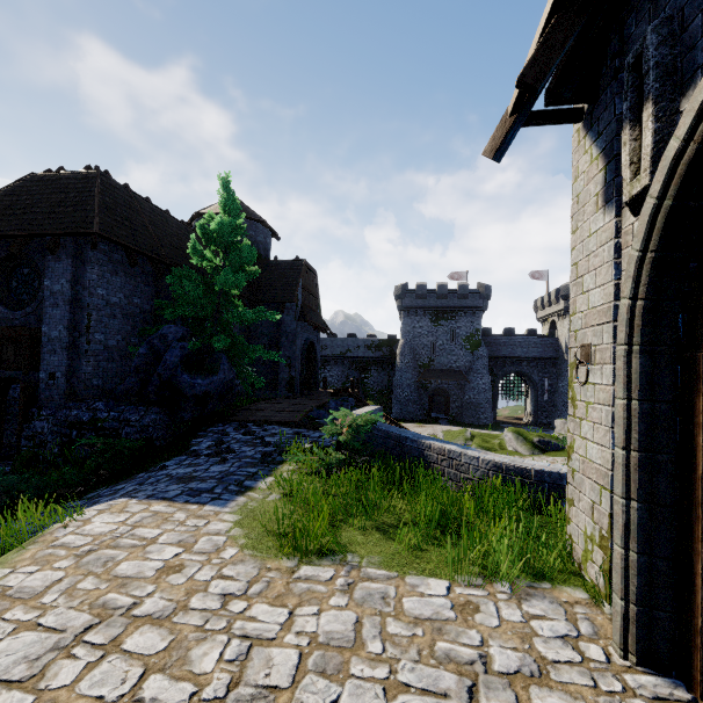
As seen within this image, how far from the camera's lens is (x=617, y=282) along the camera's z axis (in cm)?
329

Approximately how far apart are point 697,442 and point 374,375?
1921 inches

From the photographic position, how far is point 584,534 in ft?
12.1

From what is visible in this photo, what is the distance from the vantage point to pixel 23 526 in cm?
430

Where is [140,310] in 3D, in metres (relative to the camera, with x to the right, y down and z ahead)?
(-8.03, -1.55, 14.14)

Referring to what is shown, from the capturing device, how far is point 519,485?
5.47m

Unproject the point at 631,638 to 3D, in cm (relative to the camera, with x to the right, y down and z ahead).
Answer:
(197, 202, 259)

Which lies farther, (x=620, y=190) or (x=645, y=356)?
(x=620, y=190)

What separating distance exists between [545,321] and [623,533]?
56024 mm

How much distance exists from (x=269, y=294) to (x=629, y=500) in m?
22.5

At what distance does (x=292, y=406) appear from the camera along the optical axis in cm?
1743

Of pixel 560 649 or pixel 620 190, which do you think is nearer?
pixel 560 649

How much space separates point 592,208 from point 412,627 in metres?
4.19

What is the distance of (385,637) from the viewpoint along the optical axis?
2.77m

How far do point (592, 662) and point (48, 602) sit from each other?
4252 mm

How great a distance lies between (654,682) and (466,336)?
45.8 m

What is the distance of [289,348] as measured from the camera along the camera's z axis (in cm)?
2309

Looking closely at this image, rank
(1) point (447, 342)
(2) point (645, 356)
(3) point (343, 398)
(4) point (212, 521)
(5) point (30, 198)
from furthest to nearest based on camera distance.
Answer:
(1) point (447, 342), (3) point (343, 398), (5) point (30, 198), (4) point (212, 521), (2) point (645, 356)

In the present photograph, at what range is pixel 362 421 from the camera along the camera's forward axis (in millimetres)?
7614

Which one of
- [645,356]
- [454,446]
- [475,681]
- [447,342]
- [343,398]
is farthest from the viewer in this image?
[447,342]

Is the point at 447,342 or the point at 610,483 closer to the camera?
the point at 610,483

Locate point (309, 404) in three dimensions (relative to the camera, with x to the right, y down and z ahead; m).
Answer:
(-2.11, 2.64, 18.37)

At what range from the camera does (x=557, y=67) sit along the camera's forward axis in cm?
349
